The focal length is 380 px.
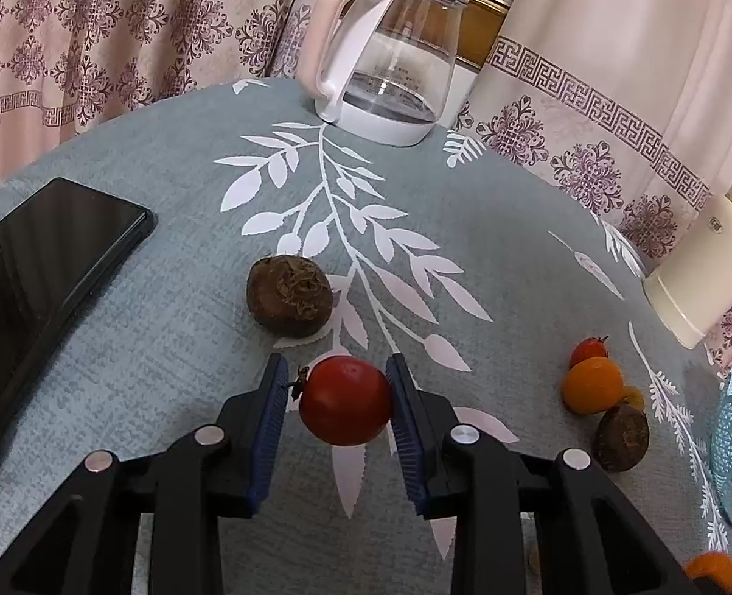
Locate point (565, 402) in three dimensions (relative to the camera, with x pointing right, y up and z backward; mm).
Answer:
(123, -66, -201)

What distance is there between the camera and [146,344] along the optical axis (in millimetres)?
130

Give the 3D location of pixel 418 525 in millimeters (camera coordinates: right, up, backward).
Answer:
(22, -88, -125)

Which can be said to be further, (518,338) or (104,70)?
(104,70)

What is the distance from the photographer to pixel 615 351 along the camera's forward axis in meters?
0.26

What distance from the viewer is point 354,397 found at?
106 millimetres

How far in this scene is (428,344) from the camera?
7.64 inches

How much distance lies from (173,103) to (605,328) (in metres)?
0.42

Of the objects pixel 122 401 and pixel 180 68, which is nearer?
pixel 122 401

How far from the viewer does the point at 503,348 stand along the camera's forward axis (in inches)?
8.46

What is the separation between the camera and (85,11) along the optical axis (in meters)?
0.46

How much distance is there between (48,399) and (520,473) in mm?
149

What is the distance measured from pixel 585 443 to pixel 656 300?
330 mm

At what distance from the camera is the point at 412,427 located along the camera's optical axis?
0.09 m

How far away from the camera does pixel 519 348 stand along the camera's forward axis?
220mm

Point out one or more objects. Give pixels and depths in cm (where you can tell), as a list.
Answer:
- black phone (10, 322)
- glass kettle (386, 56)
- red tomato (345, 401): 10.5 cm
- brown round fruit (289, 298): 15.7 cm
- cream bottle (715, 261)
- grey-green tablecloth (156, 421): 11.2 cm

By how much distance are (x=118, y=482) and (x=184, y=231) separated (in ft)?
0.49

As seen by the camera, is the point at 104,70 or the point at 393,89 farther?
the point at 104,70
